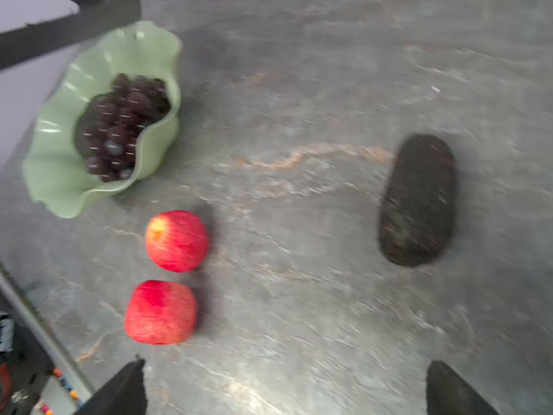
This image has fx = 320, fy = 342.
Operator: Compute the x-y correction (tool frame, no approach) needed to point the gripper at the pale green fruit bowl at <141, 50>. [inches]
Robot: Left by 6.8 inches / up by 2.3 inches.
Operator: sideways offset the red apple at <160, 321> vs gripper
[inches]
Robot: Left by 3.7 inches.
Operator: Distance from the jaw tips to the red apple at <160, 321> along the approach axis? [inches]
Robot: 4.8 inches.
Operator: I need the approach-axis distance from the fingertips to the pale green fruit bowl. [inches]
Robot: 14.7 inches.
